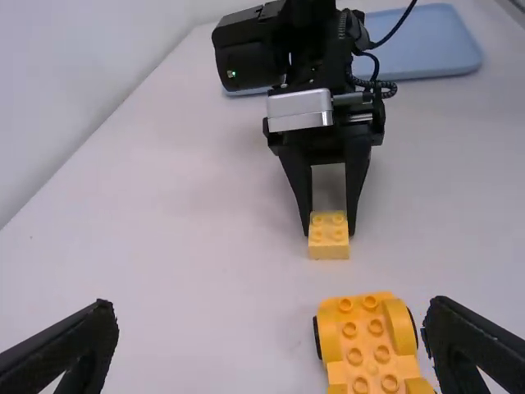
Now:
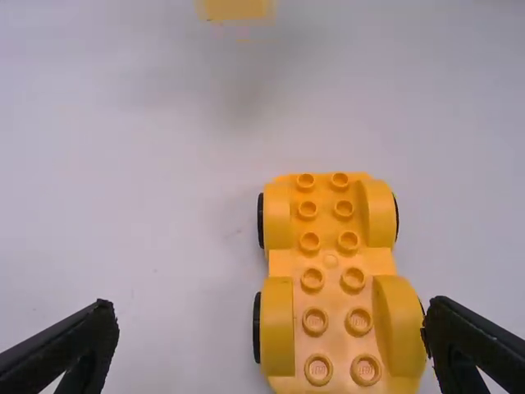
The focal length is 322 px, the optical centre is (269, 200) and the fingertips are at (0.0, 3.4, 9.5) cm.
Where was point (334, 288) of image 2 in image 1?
[377, 391]
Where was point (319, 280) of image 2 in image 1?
[366, 385]
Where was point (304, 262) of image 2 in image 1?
[353, 371]
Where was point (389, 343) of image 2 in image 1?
out of view
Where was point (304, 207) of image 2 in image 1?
[347, 326]
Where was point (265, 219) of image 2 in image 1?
[320, 337]
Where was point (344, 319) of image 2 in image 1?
out of view
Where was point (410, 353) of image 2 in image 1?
out of view
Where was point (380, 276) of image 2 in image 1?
[409, 379]
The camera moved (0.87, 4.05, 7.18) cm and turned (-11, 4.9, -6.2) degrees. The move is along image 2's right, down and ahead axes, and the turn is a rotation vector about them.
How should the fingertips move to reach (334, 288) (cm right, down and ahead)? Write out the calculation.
Same point in image 1: (377, 391)
Lens distortion: small, but there's too little parallax to triangulate reliably
Estimated depth: about 12.5 cm
Right of the camera = (x - centre x) * depth / focal length = (334 - 269) * 12.5 / 322 = 2.5 cm
Down from the camera = (y - centre y) * depth / focal length = (288 - 200) * 12.5 / 322 = 3.4 cm
From the fingertips = (right, down, depth) - fingertips = (2.5, 3.4, 12.5) - (0.0, 3.4, 9.5) = (2.5, 0.0, 3.0) cm
Between the fingers? no
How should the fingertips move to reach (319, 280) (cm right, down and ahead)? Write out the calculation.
Same point in image 1: (366, 385)
Lens distortion: small, but there's too little parallax to triangulate reliably
Estimated depth: about 12.7 cm
Right of the camera = (x - centre x) * depth / focal length = (319 - 269) * 12.7 / 322 = 2.0 cm
Down from the camera = (y - centre y) * depth / focal length = (280 - 200) * 12.7 / 322 = 3.2 cm
From the fingertips = (right, down, depth) - fingertips = (2.0, 3.2, 12.7) - (0.0, 3.4, 9.5) = (2.0, -0.2, 3.2) cm
Between the fingers? no
